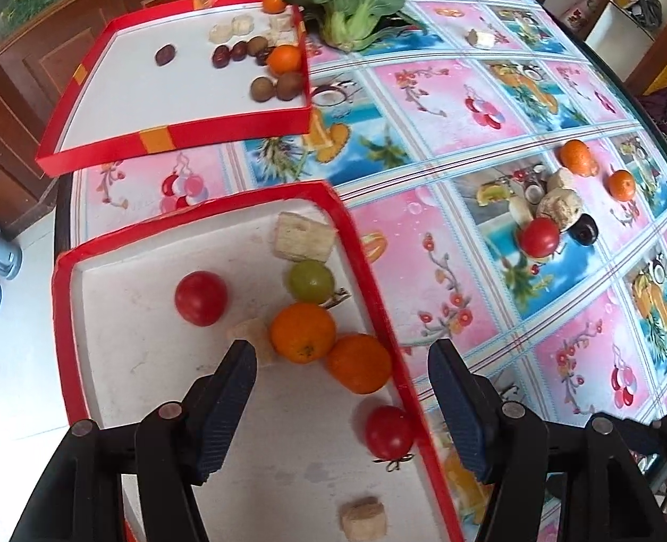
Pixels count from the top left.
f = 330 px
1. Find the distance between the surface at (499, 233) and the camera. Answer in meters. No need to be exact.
0.24 m
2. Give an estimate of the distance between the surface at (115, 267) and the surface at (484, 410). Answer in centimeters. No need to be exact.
24 cm
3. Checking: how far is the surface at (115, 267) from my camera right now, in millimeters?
199 mm
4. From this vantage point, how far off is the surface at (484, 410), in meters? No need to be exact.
0.08 m
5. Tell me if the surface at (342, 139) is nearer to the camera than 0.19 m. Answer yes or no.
no
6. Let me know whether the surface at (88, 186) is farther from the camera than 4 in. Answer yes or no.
yes
